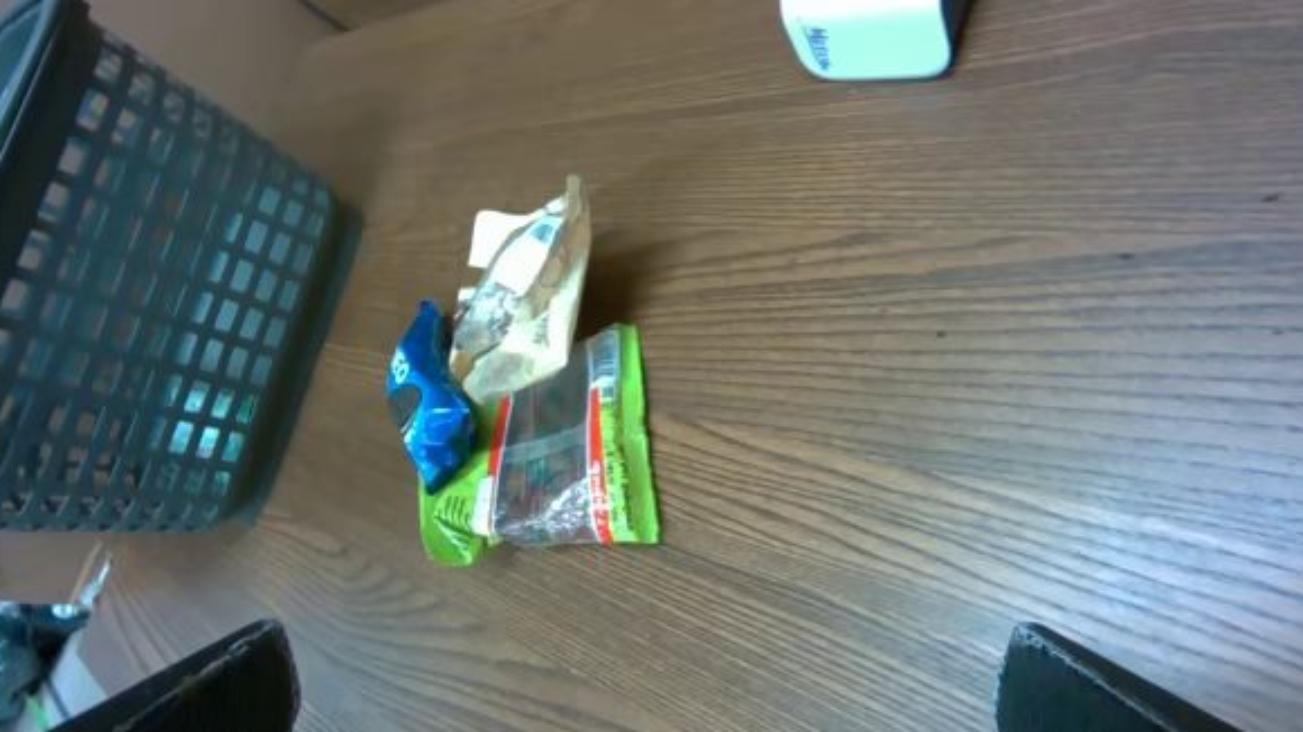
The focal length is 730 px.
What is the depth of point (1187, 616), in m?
0.27
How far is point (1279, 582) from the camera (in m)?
0.26
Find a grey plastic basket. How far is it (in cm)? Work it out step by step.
Position in the image: (142, 254)
Edges: (143, 57), (143, 528)
Span in the image = 528 - 57 = 471 px
True span: about 37.4 cm
Distance = focal length * true span / span in the image = 730 * 37.4 / 471 = 58.0 cm
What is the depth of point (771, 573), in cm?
37.5
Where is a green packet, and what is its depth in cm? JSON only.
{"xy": [551, 488], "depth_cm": 43.0}
